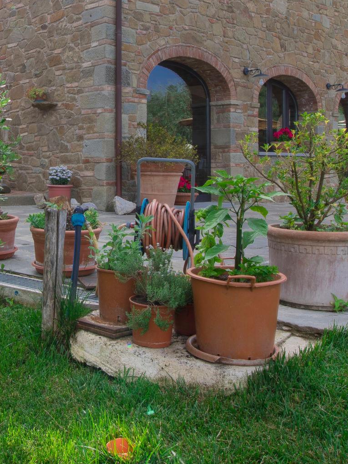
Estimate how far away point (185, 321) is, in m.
2.672
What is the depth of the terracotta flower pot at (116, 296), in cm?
272.5
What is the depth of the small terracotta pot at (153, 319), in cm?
252.3
